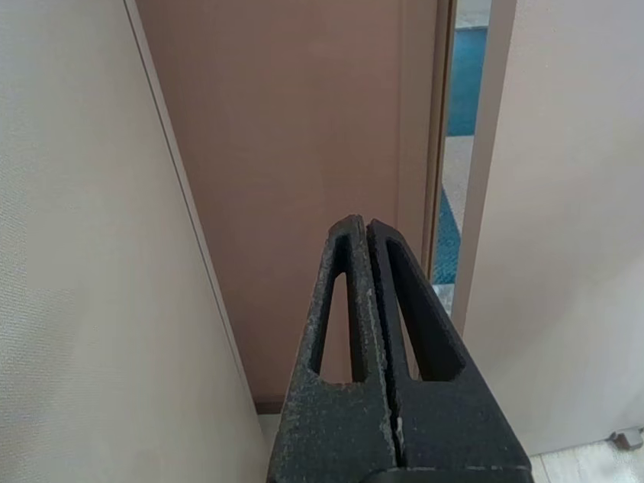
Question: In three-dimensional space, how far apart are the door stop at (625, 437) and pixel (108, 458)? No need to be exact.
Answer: That's roughly 825 mm.

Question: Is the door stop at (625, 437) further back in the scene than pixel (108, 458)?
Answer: Yes

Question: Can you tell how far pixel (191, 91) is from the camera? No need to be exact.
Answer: Roughly 736 mm.

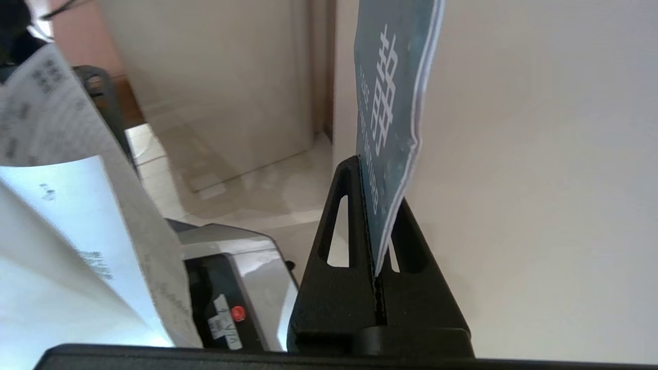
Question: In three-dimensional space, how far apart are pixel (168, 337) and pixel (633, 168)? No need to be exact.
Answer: That's roughly 392 mm.

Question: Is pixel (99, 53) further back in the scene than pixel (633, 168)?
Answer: Yes

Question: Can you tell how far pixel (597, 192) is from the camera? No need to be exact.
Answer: Roughly 283 mm.

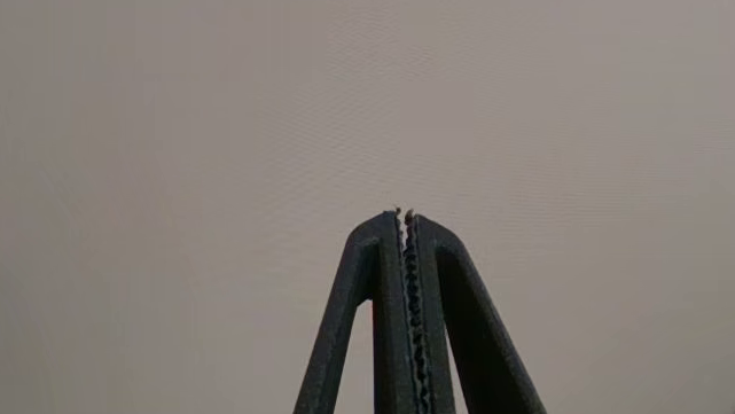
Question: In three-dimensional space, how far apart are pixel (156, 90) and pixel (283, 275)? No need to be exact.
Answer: That's roughly 176 mm.

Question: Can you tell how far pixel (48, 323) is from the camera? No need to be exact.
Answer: Roughly 566 mm.

